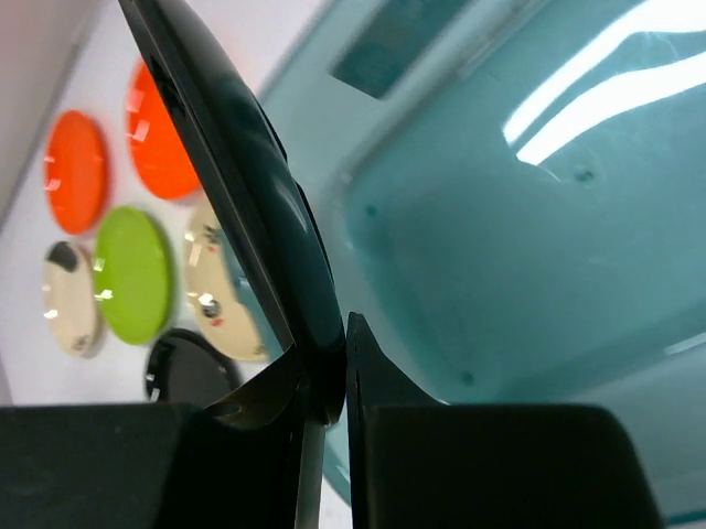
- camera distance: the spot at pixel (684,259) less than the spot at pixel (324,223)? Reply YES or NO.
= YES
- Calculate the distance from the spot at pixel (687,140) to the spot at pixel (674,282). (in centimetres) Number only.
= 6.6
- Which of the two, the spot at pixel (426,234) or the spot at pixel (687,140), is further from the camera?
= spot at pixel (426,234)
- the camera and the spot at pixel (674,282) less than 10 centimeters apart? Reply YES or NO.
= NO
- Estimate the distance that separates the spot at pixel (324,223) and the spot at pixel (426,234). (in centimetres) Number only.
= 8.3
